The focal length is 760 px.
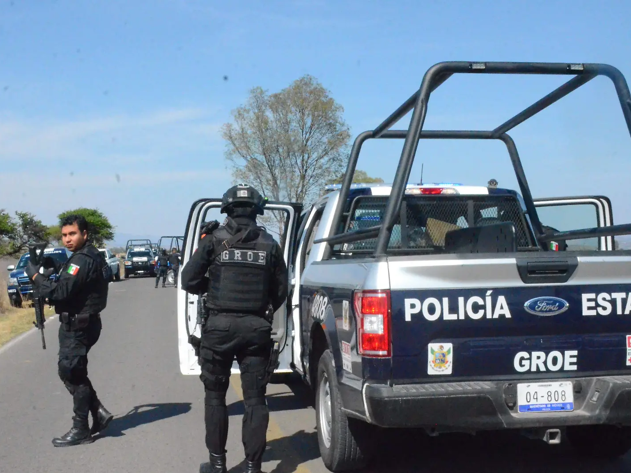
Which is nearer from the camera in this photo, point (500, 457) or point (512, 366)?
point (512, 366)

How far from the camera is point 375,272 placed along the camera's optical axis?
4224mm

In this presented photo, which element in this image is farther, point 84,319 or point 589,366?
point 84,319

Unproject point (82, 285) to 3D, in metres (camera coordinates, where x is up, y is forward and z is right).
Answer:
(-0.40, 6.13, -1.88)

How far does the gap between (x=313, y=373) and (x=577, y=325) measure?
2.15 m

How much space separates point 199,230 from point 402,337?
3386mm

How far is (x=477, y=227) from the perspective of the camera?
590cm

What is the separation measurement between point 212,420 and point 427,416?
1.58 m

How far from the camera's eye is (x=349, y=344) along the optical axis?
4510 mm

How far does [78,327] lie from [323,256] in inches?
82.1

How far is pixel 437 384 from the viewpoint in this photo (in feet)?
14.0

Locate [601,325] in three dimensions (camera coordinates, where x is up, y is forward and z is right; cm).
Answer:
(-51, 438, 163)

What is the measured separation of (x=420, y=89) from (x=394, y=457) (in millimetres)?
2703

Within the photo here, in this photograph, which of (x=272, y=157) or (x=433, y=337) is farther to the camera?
(x=272, y=157)

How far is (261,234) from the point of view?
5.25m

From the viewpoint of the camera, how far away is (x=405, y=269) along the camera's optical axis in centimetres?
422

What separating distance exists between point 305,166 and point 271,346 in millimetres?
27696

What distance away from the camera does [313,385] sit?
19.1ft

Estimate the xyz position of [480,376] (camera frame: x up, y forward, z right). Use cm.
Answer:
(-78, 430, 92)

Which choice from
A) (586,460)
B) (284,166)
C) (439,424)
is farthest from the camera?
(284,166)

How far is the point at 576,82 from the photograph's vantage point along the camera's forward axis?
18.6 feet

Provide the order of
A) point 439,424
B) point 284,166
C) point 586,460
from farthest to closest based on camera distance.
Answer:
point 284,166
point 586,460
point 439,424

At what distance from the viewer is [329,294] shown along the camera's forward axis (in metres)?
5.02
